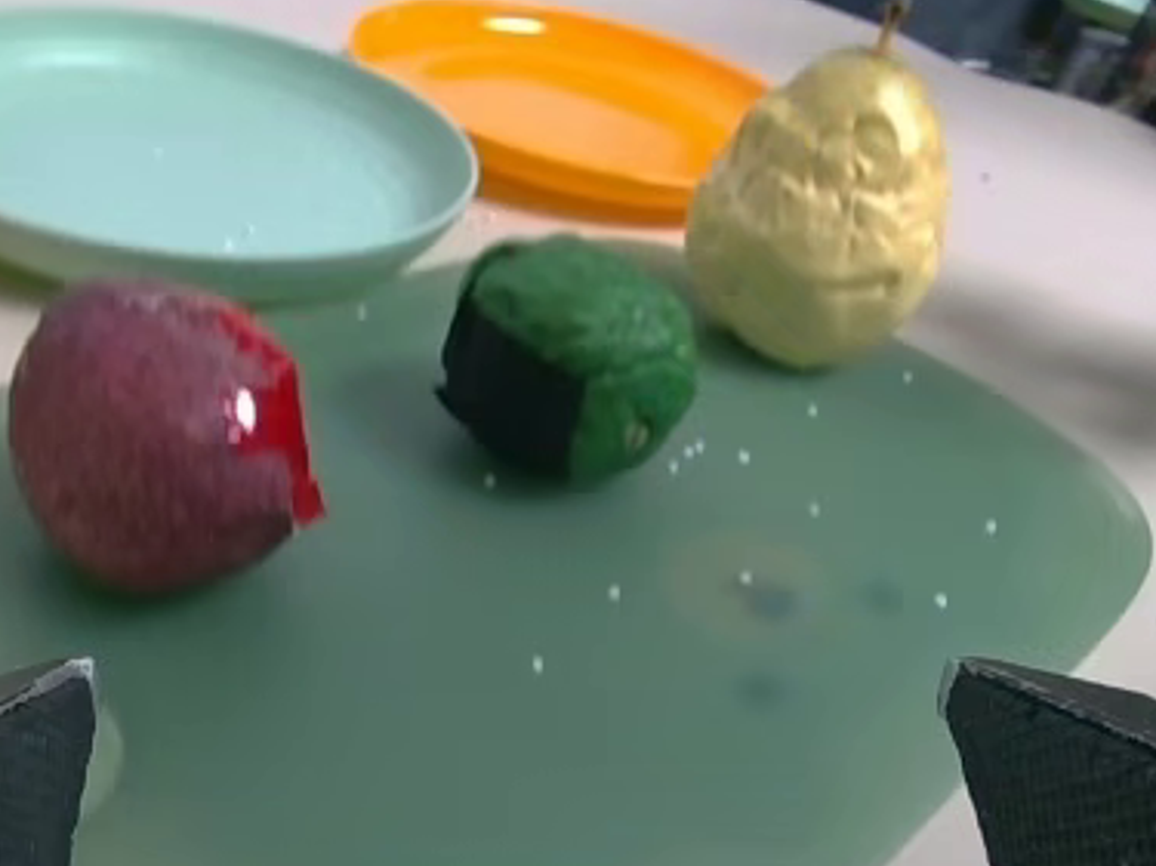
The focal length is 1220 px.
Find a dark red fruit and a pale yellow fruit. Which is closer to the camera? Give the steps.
Dark red fruit: at (152, 414), depth: about 20.6 cm
Pale yellow fruit: at (818, 214), depth: about 32.3 cm
Comparison: 20.6 < 32.3
Closer to the camera: dark red fruit
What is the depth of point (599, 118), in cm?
52.1
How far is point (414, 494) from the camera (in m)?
0.279
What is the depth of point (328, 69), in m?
0.444
